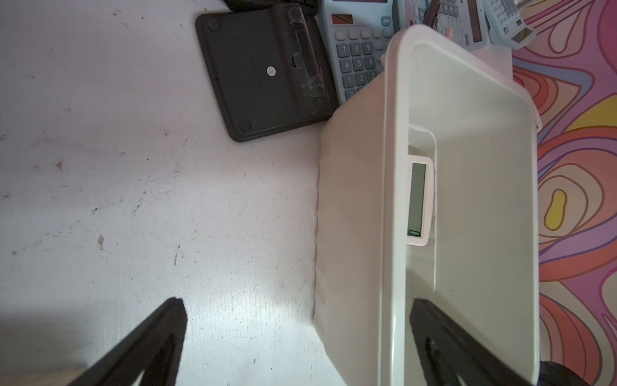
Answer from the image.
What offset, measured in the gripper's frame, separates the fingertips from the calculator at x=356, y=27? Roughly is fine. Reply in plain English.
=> It needs 61 mm right, 137 mm up and 274 mm forward.
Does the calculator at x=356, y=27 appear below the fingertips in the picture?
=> No.
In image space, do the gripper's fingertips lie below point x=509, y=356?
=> No.
